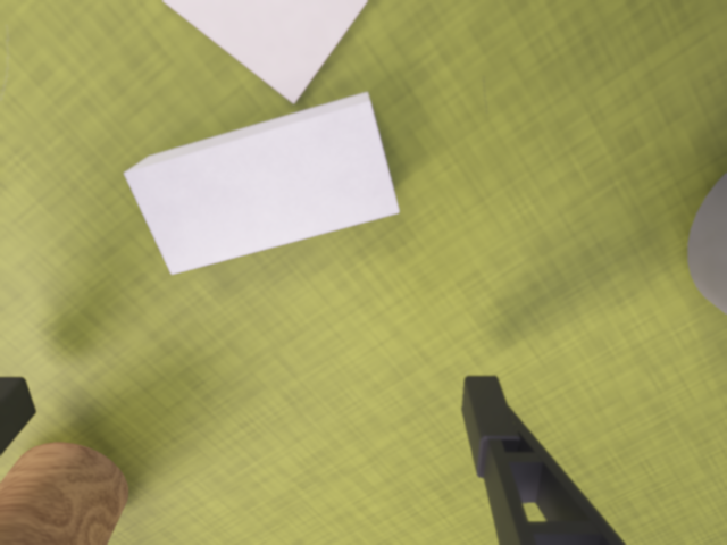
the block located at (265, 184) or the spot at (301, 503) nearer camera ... The block located at (265, 184)
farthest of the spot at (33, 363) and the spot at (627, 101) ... The spot at (33, 363)
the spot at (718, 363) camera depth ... 15 centimetres
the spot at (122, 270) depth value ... 14 centimetres
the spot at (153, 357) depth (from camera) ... 15 centimetres
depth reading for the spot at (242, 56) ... 12 centimetres
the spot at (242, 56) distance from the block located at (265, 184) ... 3 centimetres
